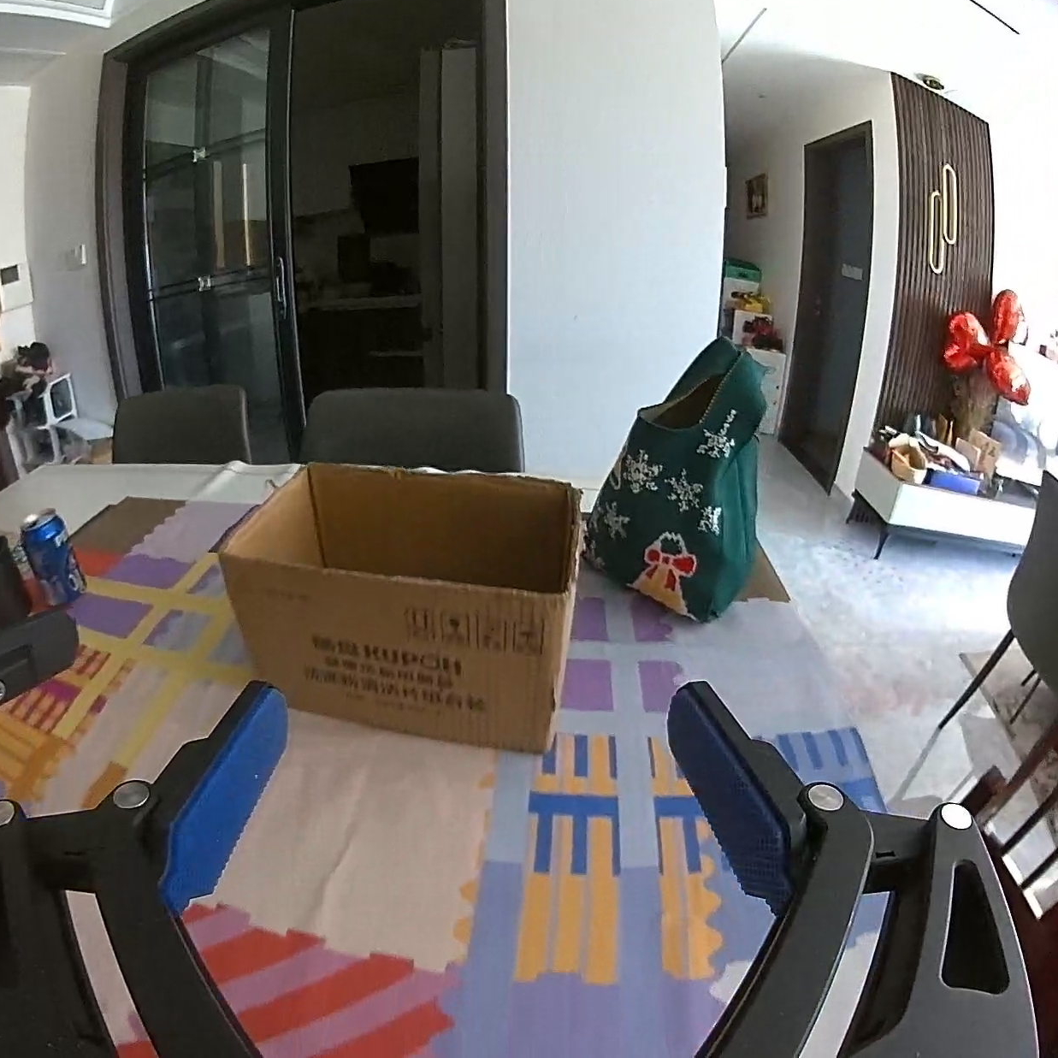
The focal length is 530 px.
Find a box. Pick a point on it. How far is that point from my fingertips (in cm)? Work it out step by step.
Where the fingertips would meet: at (482, 680), depth ≈ 12.9 cm
Box: at (410, 605), depth ≈ 30.1 cm
Forward = object depth - fingertip depth = 30.1 - 12.9 = 17.2 cm
Right of the fingertips ≈ -4.0 cm
Down from the fingertips ≈ 0.4 cm
Straight-line distance = sqrt(forward^2 + right^2 + down^2) = sqrt(17.2^2 + (-4.0)^2 + 0.4^2) = 17.7 cm
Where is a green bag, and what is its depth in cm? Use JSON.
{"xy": [685, 503], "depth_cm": 44.5}
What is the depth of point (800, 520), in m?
2.198
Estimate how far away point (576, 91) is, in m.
1.026
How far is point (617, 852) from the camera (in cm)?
28.6
